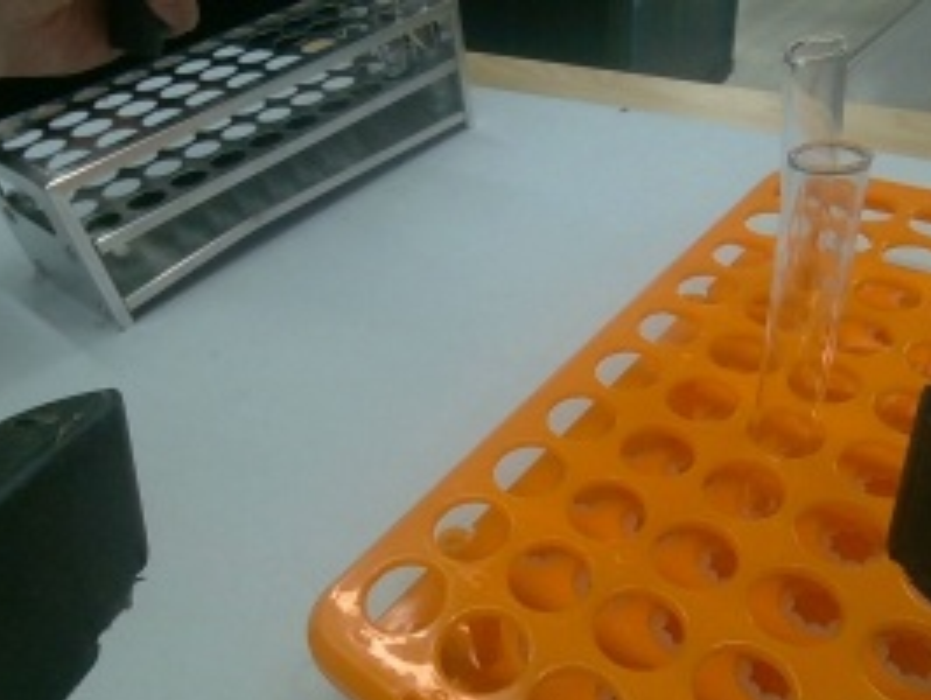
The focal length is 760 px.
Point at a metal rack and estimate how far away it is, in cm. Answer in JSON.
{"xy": [145, 169], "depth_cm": 34.7}
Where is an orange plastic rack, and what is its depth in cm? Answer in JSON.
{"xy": [635, 635], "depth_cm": 15.5}
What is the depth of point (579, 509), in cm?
18.2
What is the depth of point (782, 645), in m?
0.146
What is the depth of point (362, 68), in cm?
40.7
